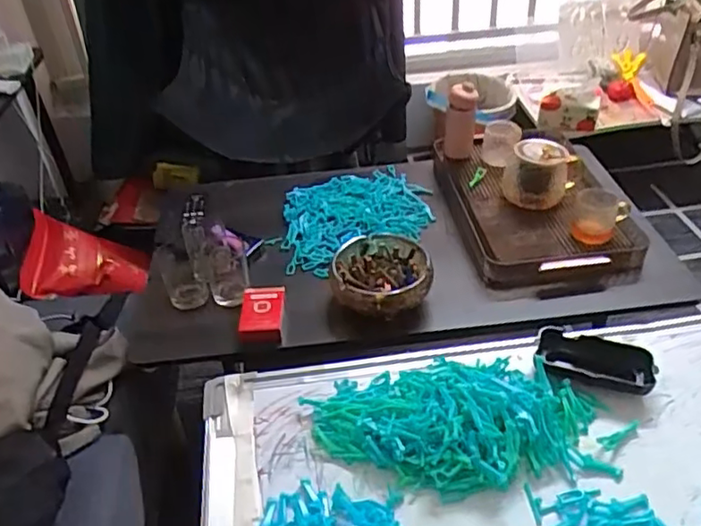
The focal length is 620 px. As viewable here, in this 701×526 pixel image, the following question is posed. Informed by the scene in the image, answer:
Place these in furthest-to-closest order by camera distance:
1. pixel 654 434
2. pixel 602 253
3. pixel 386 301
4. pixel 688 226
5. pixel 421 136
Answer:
pixel 421 136 → pixel 688 226 → pixel 602 253 → pixel 386 301 → pixel 654 434

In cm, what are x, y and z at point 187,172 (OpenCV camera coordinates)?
(-50.1, -27.9, 190.9)

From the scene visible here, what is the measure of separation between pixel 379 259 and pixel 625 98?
45.28 inches

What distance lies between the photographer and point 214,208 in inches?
51.28

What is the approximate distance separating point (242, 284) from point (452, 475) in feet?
1.82

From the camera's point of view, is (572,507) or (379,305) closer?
(572,507)

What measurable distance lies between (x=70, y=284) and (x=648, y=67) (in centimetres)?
160.9

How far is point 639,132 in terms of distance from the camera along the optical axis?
63.49 inches

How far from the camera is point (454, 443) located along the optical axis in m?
0.52

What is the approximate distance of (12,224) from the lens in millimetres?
1335

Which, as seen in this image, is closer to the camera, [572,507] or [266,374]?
[572,507]

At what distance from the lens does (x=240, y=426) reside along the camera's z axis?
566 millimetres

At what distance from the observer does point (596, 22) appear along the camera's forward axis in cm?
170.6

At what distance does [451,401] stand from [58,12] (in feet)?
6.40

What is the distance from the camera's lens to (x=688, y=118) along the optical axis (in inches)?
61.59

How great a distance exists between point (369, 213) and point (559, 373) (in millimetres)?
510

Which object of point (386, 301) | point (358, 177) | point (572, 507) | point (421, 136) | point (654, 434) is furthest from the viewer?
point (421, 136)

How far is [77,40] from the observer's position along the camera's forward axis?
1.91 m

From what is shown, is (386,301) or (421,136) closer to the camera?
(386,301)

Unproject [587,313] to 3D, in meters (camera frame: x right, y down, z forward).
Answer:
(0.327, 0.070, 0.856)

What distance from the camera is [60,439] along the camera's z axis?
80.2 centimetres

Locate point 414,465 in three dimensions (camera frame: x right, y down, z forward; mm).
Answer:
(54, 170, 522)

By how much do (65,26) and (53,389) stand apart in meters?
1.50
